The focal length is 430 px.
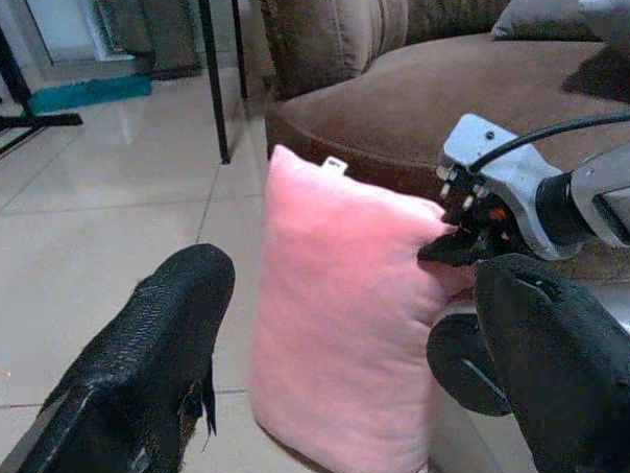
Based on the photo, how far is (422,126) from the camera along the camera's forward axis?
0.46m

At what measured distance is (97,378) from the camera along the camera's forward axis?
57 millimetres

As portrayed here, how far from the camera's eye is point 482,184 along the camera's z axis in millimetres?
291

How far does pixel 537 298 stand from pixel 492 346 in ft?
0.07

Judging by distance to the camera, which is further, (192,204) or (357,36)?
(192,204)

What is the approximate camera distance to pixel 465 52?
1.967 ft

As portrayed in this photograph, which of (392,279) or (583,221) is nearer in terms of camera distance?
(583,221)

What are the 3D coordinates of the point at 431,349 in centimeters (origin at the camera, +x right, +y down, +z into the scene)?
(10.1, 9.7, 36.8)

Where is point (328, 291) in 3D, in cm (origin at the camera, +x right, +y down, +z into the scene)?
(1.4, 5.6, 43.4)

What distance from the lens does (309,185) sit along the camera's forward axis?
0.45 m

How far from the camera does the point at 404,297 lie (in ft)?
1.30

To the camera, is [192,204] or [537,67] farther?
[192,204]

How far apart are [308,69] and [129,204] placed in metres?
0.69

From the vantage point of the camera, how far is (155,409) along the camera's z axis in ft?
0.21

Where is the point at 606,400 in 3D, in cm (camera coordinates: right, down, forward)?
(4.1, 2.3, 6.0)

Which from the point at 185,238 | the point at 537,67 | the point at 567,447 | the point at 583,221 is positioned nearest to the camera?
the point at 567,447

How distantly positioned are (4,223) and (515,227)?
3.767 feet

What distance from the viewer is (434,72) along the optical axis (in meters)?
0.55

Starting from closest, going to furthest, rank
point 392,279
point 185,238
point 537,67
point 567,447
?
point 567,447 < point 392,279 < point 537,67 < point 185,238

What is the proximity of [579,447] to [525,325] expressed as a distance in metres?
0.02

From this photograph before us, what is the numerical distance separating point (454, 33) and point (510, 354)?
0.86 meters

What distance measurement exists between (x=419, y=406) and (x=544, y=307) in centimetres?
41.9

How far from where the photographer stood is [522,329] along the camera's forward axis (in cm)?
8.0
